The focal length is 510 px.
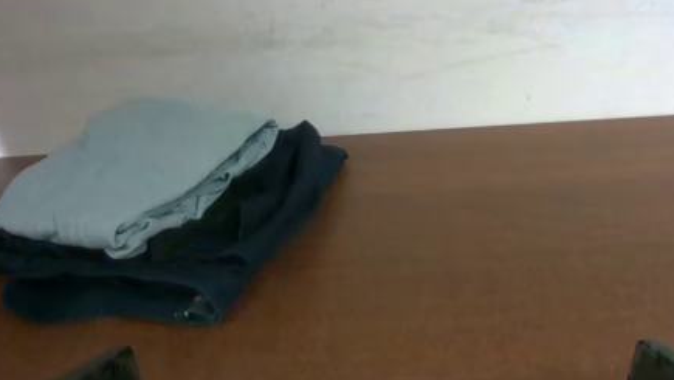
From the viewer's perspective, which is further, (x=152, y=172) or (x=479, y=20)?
(x=479, y=20)

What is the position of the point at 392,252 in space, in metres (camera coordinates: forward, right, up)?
(0.412, 0.046, -0.051)

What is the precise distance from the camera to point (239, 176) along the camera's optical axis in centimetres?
46.5

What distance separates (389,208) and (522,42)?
10.13 inches

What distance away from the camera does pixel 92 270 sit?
15.19 inches

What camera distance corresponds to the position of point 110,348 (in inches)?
14.27

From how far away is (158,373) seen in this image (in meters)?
0.335

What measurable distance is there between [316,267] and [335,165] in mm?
154

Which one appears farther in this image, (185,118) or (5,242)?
(185,118)

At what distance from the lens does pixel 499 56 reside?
1.847 ft

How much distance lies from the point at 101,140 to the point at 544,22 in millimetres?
473

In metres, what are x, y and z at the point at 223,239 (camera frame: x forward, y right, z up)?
(0.392, -0.085, -0.038)

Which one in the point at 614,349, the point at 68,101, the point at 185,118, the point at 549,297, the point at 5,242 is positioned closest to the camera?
the point at 614,349

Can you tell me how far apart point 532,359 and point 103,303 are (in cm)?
30.6

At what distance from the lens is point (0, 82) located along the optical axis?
0.659 m

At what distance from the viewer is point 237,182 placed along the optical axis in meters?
0.462

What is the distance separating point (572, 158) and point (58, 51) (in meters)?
0.604

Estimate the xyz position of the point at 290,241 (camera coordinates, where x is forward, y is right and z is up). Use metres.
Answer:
(0.444, -0.039, -0.044)

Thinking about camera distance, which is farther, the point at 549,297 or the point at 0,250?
the point at 0,250

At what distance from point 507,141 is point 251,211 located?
30.6 centimetres

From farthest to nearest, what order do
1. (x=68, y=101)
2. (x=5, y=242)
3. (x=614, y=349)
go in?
(x=68, y=101), (x=5, y=242), (x=614, y=349)

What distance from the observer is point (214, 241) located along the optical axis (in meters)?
0.391

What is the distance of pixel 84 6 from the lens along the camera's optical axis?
598 millimetres
